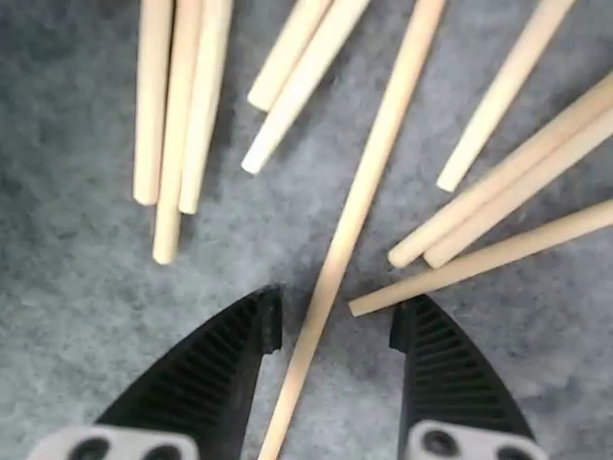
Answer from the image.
Which is nearest the camera out of the single chopstick at 363,192 and point 331,379?
single chopstick at 363,192

Now find how far the single chopstick at 363,192 is from point 471,219. Use meters.
0.027

Is point 471,219 further back in the scene than point 536,367?
no

Determine whether point 319,367 is positioned at a distance of less than 0.2 m from the camera.
yes

quick q: point 144,241 under 0.27 m from the cam?
yes

Camera-to-point 153,64 range? Use meters.
0.091

